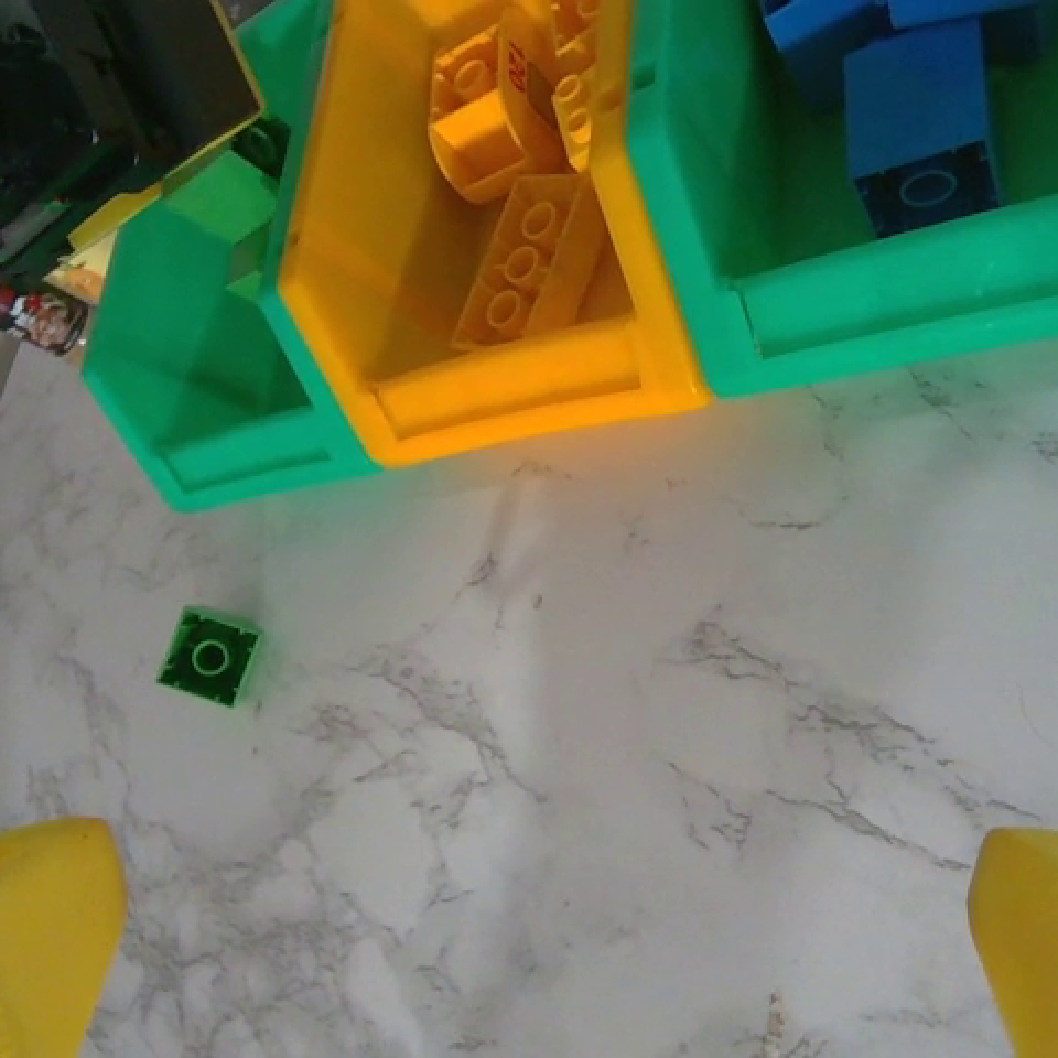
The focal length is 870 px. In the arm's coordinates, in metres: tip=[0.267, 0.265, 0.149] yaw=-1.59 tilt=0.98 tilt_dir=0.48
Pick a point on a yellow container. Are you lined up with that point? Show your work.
Yellow container: pixel (389, 247)
Spot straight below the gripper: (895, 883)
Gap right in the picture: about -0.119 m
Gap up in the picture: about 0.196 m
Picture right, in the arm's axes = (cos(yaw), sin(yaw)) = (cos(-1.59), sin(-1.59)) = (-0.019, -1.000)
Picture up, in the arm's axes = (-sin(yaw), cos(yaw)) = (1.000, -0.019)
Move = gap right * picture right + gap up * picture up = -0.119 * (-0.019, -1.000) + 0.196 * (1.000, -0.019) = (0.198, 0.115) m
Target = tip + move = (0.267, 0.265) + (0.198, 0.115) = (0.465, 0.380) m
Length of the move = sqrt(0.198^2 + 0.115^2) = 0.229 m
Lined up (within 0.02 m)? 0.229 >= 0.02, so no
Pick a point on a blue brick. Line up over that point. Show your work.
Blue brick: pixel (922, 159)
Spot straight below the gripper: (895, 883)
Gap right in the picture: about 0.040 m
Gap up in the picture: about 0.157 m
Picture right, in the arm's axes = (cos(yaw), sin(yaw)) = (cos(-1.59), sin(-1.59)) = (-0.019, -1.000)
Picture up, in the arm's axes = (-sin(yaw), cos(yaw)) = (1.000, -0.019)
Move = gap right * picture right + gap up * picture up = 0.040 * (-0.019, -1.000) + 0.157 * (1.000, -0.019) = (0.156, -0.043) m
Target = tip + move = (0.267, 0.265) + (0.156, -0.043) = (0.423, 0.222) m
Length of the move = sqrt(0.156^2 + (-0.043)^2) = 0.162 m
Lined up before moving (within 0.02 m)? 0.162 >= 0.02, so no
